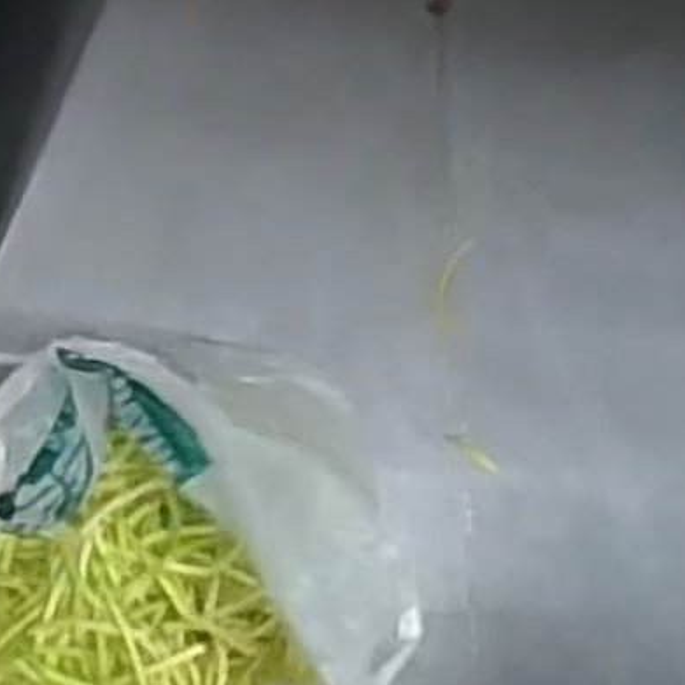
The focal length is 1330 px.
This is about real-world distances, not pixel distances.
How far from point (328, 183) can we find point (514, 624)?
29.0cm

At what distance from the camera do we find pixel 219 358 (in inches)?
28.04

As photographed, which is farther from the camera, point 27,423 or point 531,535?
point 531,535

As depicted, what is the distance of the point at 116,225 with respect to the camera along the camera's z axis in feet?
2.581

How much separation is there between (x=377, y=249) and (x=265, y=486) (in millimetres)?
272

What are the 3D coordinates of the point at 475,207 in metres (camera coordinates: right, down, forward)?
(0.081, -0.081, 0.819)

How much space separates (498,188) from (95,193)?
243 millimetres

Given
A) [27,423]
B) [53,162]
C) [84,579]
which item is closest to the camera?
[27,423]

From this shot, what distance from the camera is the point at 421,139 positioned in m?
0.826

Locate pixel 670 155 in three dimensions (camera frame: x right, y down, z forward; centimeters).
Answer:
(20.6, -11.7, 85.3)

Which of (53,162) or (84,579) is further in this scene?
(53,162)

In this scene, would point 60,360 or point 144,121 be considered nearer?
point 60,360

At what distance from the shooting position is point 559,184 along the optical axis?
0.834 meters

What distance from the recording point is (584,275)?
0.827 m

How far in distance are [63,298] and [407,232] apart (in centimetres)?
20.9

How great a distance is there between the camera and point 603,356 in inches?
32.49

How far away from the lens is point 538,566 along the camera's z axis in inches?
31.78

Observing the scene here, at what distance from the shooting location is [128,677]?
0.663 meters

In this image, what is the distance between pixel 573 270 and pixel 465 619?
0.732 ft

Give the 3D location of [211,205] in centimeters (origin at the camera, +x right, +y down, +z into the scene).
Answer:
(-7.8, -8.1, 79.9)

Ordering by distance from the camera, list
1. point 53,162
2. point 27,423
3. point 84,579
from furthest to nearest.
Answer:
point 53,162
point 84,579
point 27,423

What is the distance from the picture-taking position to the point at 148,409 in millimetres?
606

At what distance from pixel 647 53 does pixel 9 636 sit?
1.746ft
